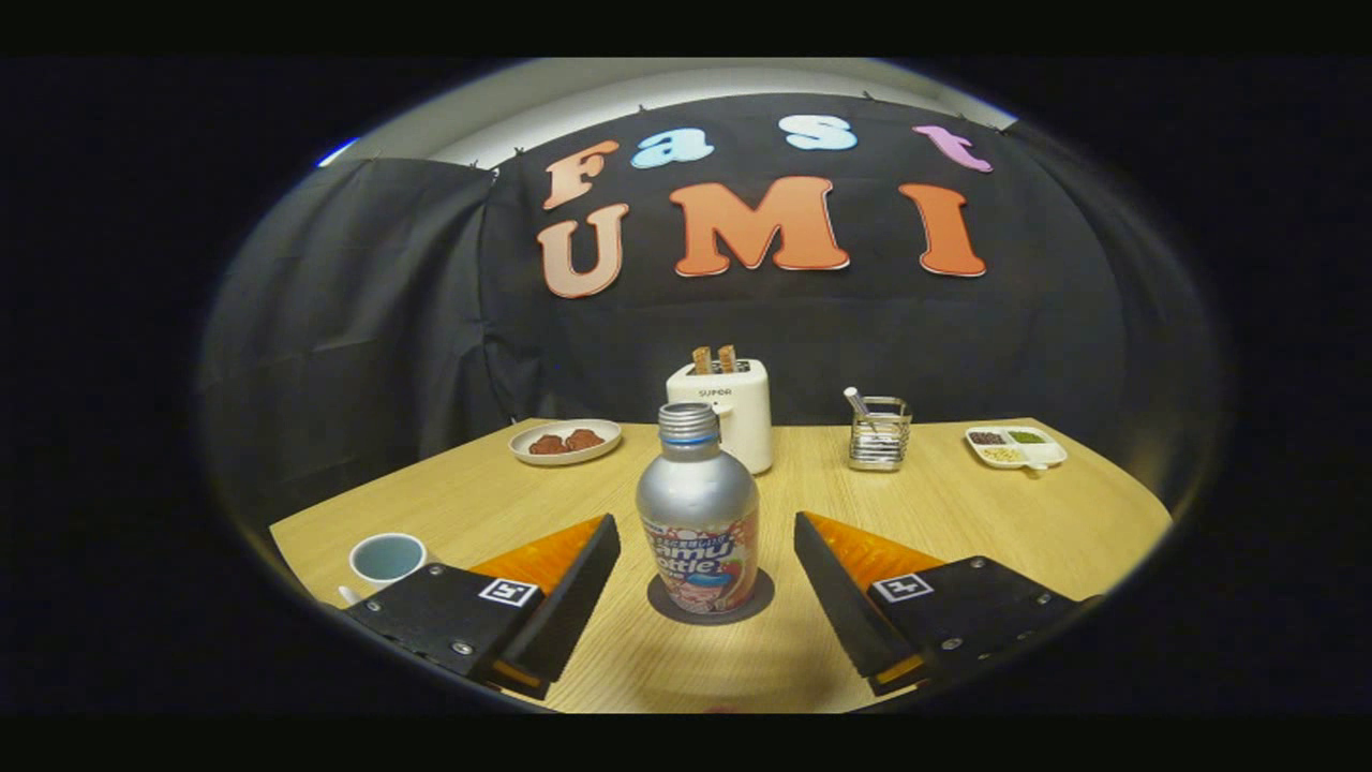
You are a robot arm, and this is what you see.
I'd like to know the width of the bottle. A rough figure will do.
About 71 millimeters.

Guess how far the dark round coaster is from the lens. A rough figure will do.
About 237 millimeters.

